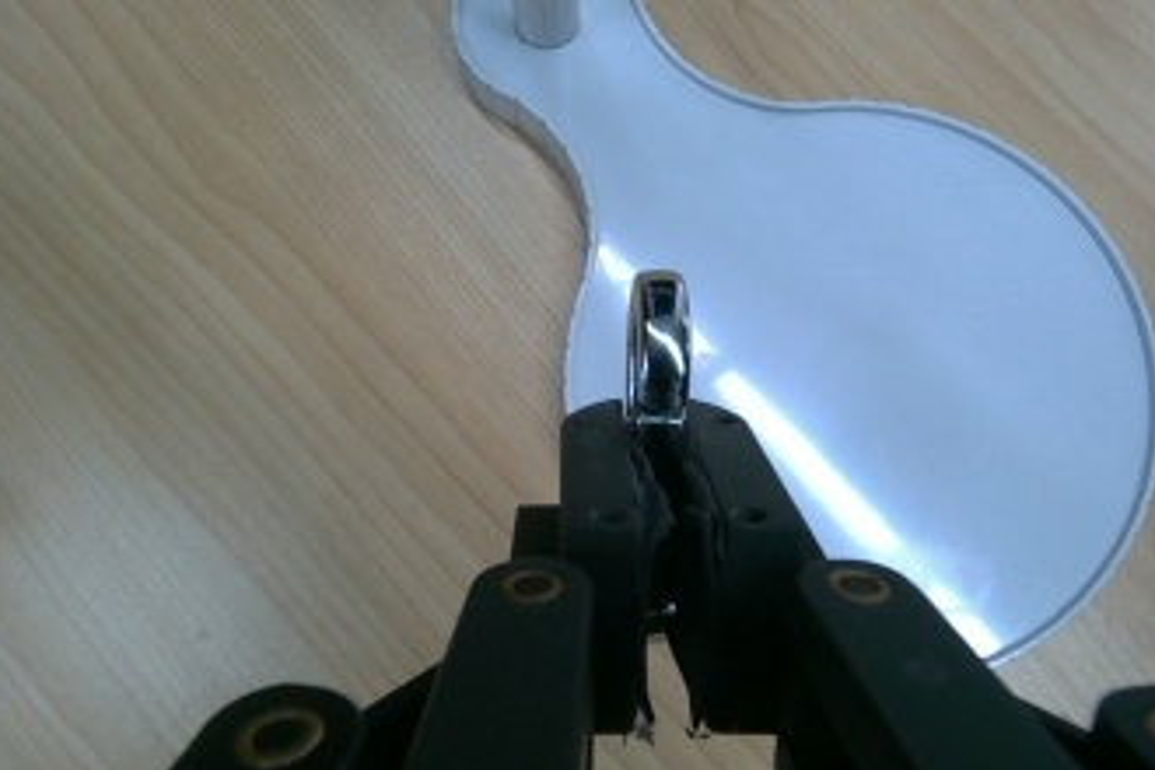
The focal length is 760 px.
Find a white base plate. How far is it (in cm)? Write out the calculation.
Pixel: (925, 341)
Edge pixels: (469, 86), (1148, 491)
Size in pixels = √((1148 - 469)² + (491 - 86)²) = 791 px
Real size ≈ 23.1 cm
Distance = focal length · real size / size in pixels = 760 · 23.1 / 791 = 22.2 cm
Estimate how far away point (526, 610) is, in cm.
6.9
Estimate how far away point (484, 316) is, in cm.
23.3
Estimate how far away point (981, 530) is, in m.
0.210
